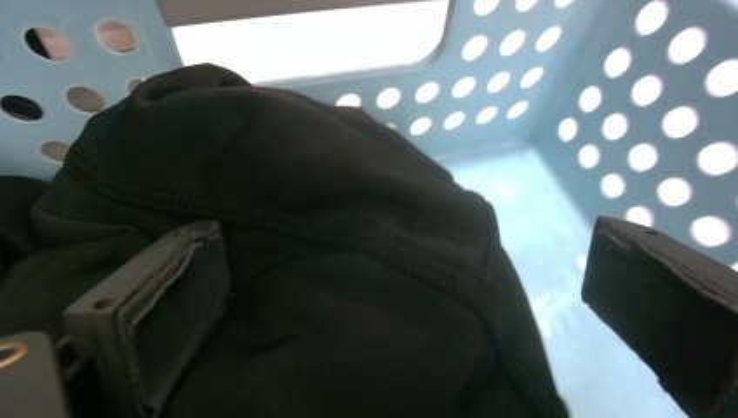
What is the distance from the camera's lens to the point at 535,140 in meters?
0.171

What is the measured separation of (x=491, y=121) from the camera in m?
0.158

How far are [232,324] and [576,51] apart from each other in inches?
5.76

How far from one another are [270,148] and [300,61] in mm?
129

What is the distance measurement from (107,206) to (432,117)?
0.358 feet

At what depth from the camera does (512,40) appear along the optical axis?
13.0cm

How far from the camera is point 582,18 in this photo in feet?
0.425

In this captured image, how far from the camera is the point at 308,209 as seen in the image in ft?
0.293

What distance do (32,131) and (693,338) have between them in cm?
15.7

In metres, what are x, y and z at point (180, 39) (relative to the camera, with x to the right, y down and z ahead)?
(-0.050, -0.045, 0.099)

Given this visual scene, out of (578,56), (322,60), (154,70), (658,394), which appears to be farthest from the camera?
(322,60)

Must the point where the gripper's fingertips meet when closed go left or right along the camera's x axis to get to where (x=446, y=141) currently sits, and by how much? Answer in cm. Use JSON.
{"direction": "right", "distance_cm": 2.3}

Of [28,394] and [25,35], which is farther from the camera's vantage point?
[25,35]

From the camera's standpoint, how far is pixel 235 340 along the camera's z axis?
8.2cm

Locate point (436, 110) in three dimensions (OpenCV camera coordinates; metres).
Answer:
(0.025, -0.038, 0.144)

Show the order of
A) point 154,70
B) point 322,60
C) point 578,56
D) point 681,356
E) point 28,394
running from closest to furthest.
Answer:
point 28,394 < point 681,356 < point 154,70 < point 578,56 < point 322,60

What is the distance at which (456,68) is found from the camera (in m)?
0.132

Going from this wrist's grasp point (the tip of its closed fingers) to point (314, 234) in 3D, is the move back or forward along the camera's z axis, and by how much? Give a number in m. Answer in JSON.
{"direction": "back", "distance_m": 0.025}

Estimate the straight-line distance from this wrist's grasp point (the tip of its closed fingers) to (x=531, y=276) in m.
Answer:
0.061

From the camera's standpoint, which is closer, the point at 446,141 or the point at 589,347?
the point at 589,347

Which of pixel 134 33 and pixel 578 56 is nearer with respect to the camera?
pixel 134 33

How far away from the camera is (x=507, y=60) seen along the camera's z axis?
0.443 ft

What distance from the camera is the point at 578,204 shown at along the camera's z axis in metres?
0.156

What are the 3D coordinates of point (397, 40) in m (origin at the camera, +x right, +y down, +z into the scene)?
(0.017, -0.098, 0.220)

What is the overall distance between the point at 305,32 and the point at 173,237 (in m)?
0.174

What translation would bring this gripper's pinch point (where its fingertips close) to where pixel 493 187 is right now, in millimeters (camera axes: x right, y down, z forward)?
(44, -17, 48)

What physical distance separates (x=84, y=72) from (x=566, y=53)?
0.154 meters
